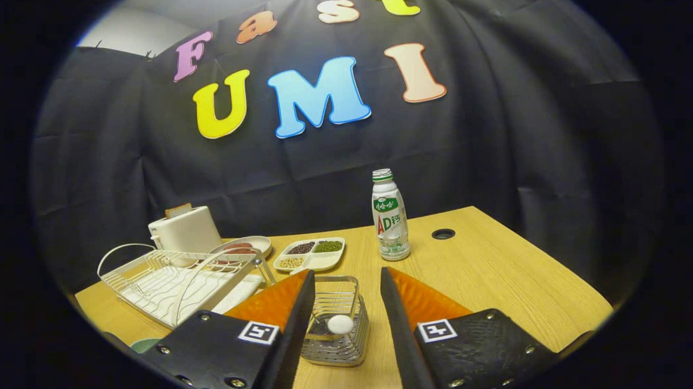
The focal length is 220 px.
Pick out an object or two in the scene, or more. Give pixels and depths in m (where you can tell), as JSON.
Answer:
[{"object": "white toaster", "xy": [185, 229], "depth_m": 0.490}, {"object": "white wire dish rack", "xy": [178, 277]}, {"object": "small wire basket", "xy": [333, 349]}, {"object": "drink bottle", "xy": [390, 216], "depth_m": 0.374}, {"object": "spoon", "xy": [340, 324]}]

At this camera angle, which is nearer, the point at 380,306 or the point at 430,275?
the point at 380,306

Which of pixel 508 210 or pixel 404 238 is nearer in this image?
pixel 404 238

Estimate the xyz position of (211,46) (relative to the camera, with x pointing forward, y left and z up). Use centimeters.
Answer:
(64.3, 66.1, 80.6)

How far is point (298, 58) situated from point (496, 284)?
92.8 cm

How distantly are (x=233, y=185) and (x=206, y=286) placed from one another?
1.656 feet

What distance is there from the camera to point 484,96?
1.896 ft

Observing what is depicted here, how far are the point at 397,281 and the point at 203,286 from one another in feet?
1.44

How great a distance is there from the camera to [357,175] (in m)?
0.71

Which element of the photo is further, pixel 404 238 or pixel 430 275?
pixel 404 238

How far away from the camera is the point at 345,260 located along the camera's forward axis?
0.43 metres

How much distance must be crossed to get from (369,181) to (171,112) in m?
1.00

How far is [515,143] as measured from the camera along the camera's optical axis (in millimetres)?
545

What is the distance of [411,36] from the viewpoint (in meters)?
0.59

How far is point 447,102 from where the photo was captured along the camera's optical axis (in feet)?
2.07

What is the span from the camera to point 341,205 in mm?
737

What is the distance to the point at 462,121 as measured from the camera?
635mm

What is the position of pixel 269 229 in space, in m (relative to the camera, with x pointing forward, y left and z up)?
(0.776, 0.287, -0.154)
